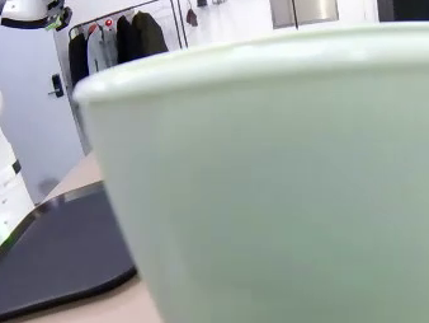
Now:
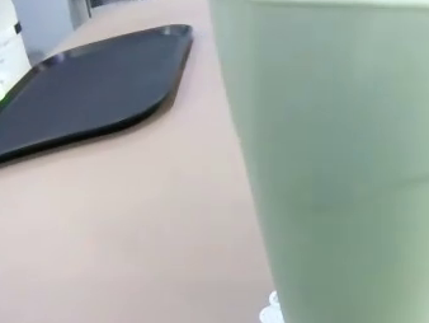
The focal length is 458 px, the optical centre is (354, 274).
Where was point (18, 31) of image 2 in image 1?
[17, 170]
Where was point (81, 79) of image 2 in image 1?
[74, 229]
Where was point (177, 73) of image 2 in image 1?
hidden
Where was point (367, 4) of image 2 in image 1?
moved
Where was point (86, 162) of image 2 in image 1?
out of view
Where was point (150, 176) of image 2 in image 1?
out of view
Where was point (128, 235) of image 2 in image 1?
out of view
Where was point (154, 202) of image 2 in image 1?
out of view
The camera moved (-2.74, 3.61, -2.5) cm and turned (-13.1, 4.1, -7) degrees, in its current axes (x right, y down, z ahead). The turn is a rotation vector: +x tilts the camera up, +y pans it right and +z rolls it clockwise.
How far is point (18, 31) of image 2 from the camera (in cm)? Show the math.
Same point in image 1: (17, 170)
Lens distortion: too large to triangulate
Depth by eye ≈ 65.8 cm
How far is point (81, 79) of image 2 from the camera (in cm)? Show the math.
Same point in image 1: (74, 229)
Lens distortion: too large to triangulate
Depth by eye ≈ 47.6 cm
